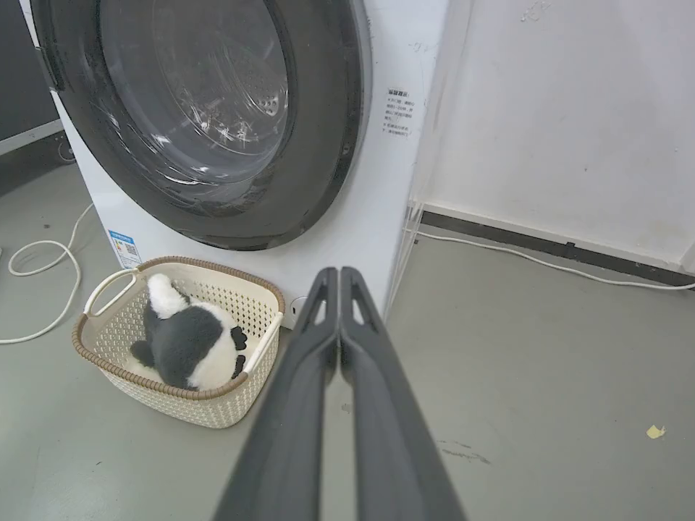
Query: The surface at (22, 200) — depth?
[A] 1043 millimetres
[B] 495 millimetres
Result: A
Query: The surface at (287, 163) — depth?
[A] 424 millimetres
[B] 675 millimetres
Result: A
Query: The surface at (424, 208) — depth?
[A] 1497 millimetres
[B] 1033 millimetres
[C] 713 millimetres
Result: B
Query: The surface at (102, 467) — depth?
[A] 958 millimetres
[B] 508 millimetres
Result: B
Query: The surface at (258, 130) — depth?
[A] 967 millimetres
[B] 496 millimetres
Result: B
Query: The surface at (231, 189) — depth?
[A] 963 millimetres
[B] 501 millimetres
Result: B
